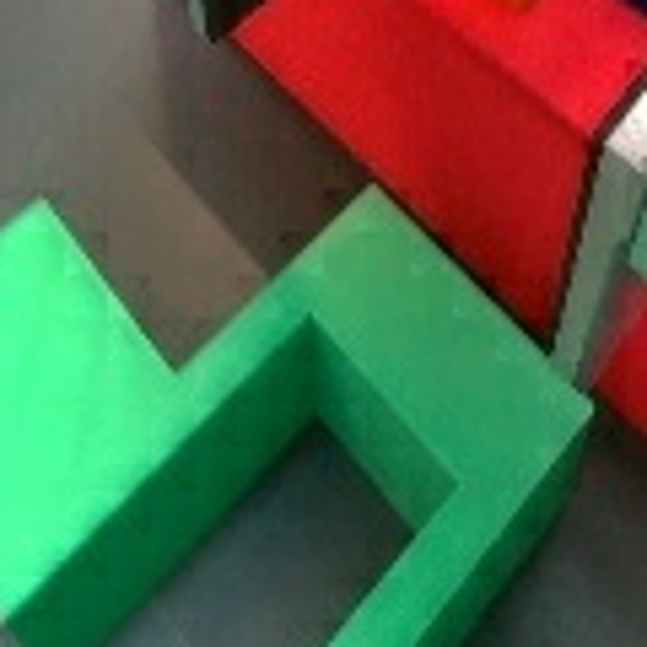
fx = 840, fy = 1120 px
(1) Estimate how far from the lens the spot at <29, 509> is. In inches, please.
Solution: ~6.1 inches.
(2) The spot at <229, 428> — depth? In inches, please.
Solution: ~6.7 inches.
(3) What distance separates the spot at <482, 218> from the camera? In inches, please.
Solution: ~7.7 inches.
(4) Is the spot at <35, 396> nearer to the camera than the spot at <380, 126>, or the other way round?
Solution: The spot at <35, 396>.
